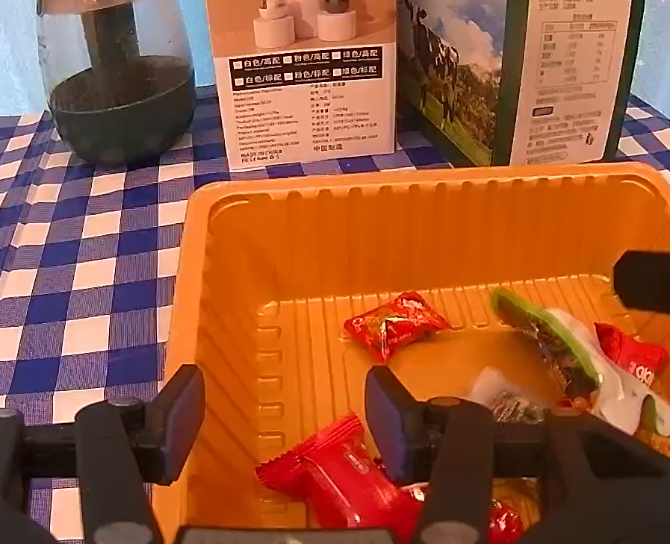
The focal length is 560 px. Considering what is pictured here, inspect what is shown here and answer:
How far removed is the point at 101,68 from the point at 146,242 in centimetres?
15.1

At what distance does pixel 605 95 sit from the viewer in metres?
0.357

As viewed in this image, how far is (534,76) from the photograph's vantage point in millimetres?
330

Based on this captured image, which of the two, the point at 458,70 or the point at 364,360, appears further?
the point at 458,70

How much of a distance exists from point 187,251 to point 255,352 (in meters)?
0.067

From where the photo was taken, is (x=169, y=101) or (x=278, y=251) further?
(x=169, y=101)

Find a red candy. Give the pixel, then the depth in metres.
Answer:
[631,358], 0.246 metres

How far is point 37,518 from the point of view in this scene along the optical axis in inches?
8.35

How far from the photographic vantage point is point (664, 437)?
0.225 m

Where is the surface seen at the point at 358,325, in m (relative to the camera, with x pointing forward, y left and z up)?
(0.286, -0.012, -0.028)

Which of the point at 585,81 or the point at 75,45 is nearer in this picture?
the point at 585,81

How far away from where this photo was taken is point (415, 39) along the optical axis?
416 millimetres

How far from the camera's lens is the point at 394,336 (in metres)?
0.279

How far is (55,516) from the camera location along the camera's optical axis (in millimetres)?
214

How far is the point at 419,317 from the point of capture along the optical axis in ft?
0.925

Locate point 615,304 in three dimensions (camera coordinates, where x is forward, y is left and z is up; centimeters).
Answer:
(30.6, -17.0, -2.1)

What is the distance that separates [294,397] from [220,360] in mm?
52

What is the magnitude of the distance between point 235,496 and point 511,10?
0.973 ft
